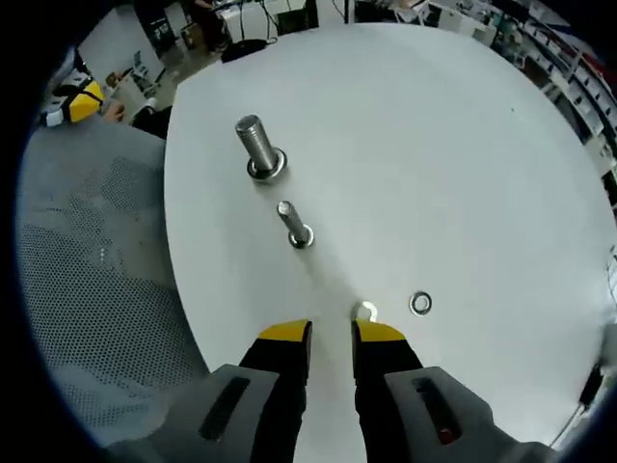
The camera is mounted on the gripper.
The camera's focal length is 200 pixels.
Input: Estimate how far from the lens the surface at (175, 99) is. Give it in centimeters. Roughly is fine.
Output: 28 cm or so.
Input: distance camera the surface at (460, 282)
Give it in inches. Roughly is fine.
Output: Looks like 6 in.
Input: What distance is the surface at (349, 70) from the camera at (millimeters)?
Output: 242 mm, roughly.
